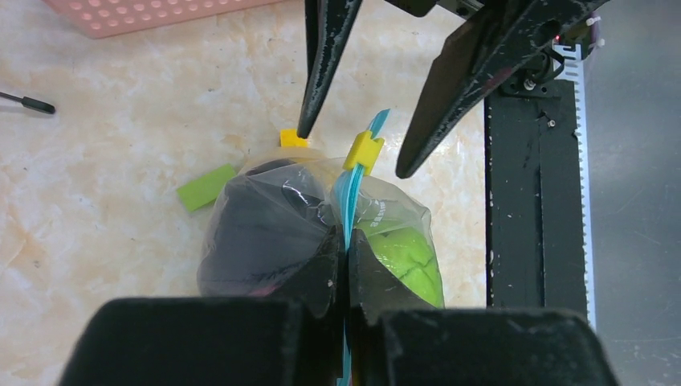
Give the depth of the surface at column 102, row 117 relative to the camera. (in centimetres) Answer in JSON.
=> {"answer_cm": 33.1}
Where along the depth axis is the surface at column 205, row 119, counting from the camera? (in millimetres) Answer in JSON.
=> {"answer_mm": 347}
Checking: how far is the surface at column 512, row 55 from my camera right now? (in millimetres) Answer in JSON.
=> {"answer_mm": 123}
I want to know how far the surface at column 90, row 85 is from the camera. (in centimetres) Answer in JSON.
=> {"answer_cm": 33.2}
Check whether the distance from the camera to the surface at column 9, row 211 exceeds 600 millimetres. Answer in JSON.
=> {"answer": false}
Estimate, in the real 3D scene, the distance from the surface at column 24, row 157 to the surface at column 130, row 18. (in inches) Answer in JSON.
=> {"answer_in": 6.3}
